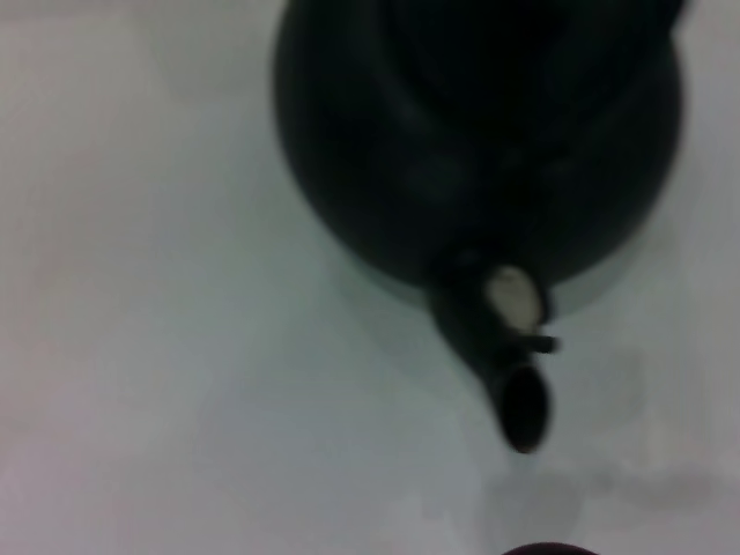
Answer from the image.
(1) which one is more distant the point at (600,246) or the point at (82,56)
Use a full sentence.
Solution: Checking the point at (600,246) against the point at (82,56), the farther from the camera turns out to be the point at (82,56).
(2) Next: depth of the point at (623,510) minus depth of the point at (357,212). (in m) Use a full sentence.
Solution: The point at (623,510) is farther from the camera than the point at (357,212) by 0.041 meters.
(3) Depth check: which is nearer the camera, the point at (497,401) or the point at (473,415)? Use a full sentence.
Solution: Out of the point at (497,401) and the point at (473,415), closest to the camera is the point at (497,401).
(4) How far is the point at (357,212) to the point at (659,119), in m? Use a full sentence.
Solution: From the point at (357,212) to the point at (659,119) it is 0.090 meters.
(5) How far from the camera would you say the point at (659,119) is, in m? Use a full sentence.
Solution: The range from the camera to the point at (659,119) is 0.200 meters.
